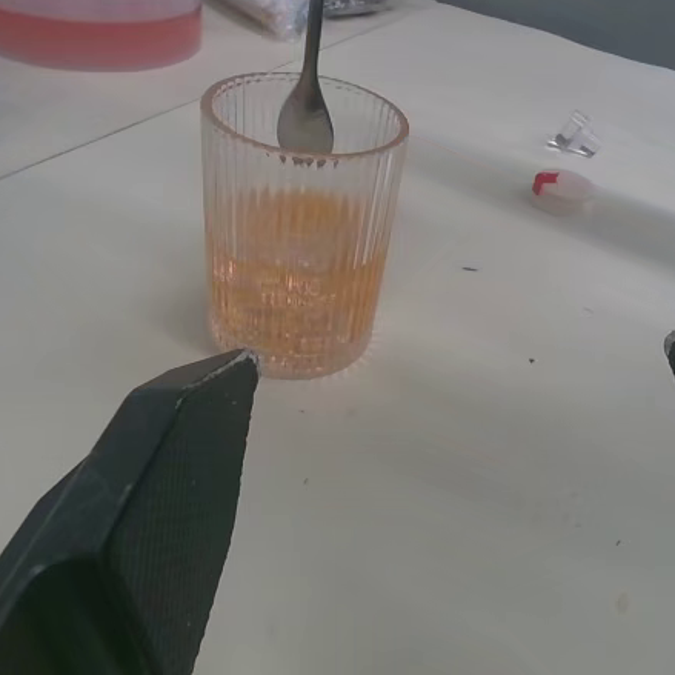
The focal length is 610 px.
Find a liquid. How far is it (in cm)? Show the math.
Pixel: (294, 299)
Edge pixels: (211, 285), (379, 285)
Span in pixels = 379 - 211 = 168 px
Actual span ≈ 6.1 cm
Depth = focal length × actual span / span in pixels = 610 × 6.1 / 168 = 22.1 cm
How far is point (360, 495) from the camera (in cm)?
19.9
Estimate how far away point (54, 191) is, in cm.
30.4
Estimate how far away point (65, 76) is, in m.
0.406
